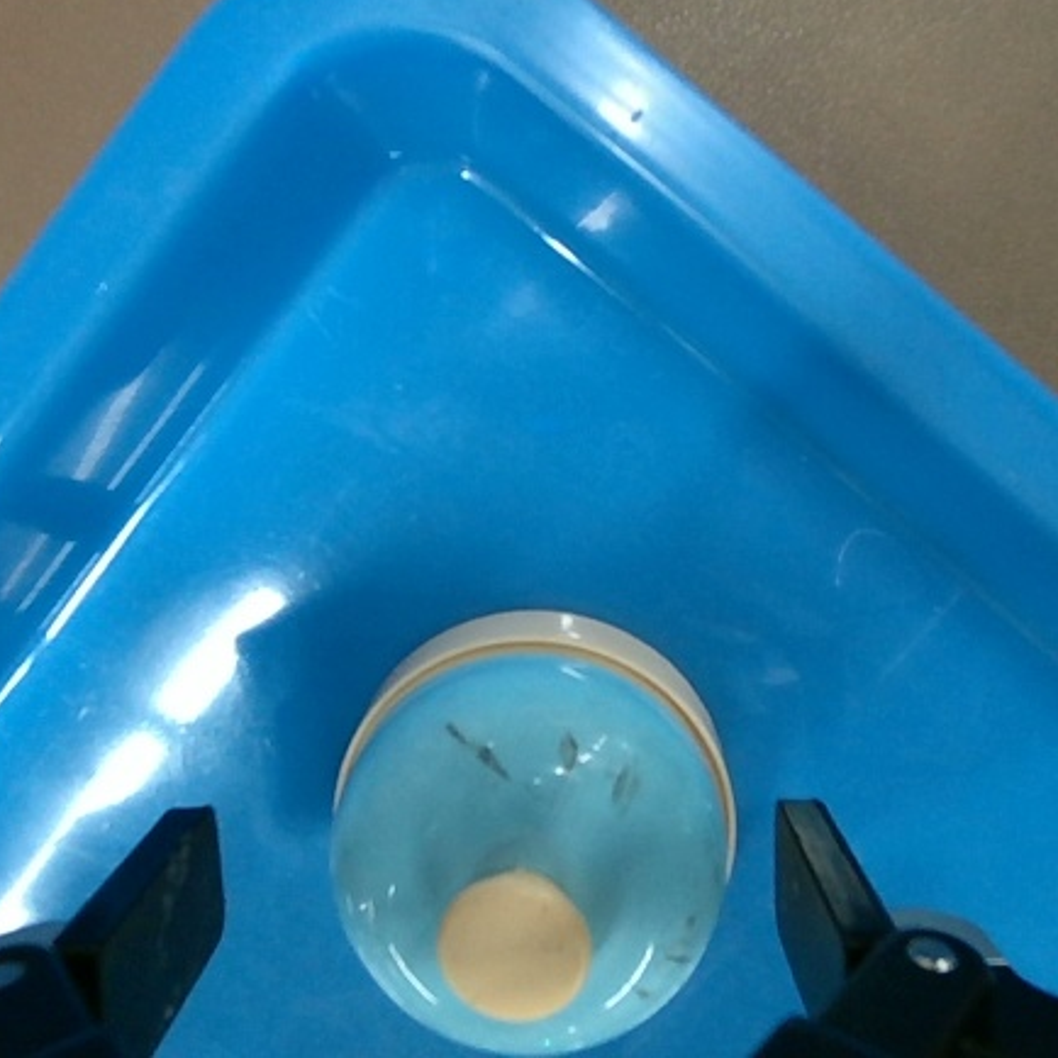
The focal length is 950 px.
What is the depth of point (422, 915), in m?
0.126
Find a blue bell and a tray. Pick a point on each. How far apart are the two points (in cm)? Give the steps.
Blue bell: pixel (532, 847), depth ≈ 12.4 cm
Tray: pixel (91, 449), depth ≈ 13.7 cm
Difference across the image ≈ 8.4 cm
Depth difference = 13.7 − 12.4 = 1.3 cm
Straight-line distance = √(difference across the image² + depth difference²) = √(8.4² + 1.3²) = 8.5 cm
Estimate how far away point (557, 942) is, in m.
0.121
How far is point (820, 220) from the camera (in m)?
0.124
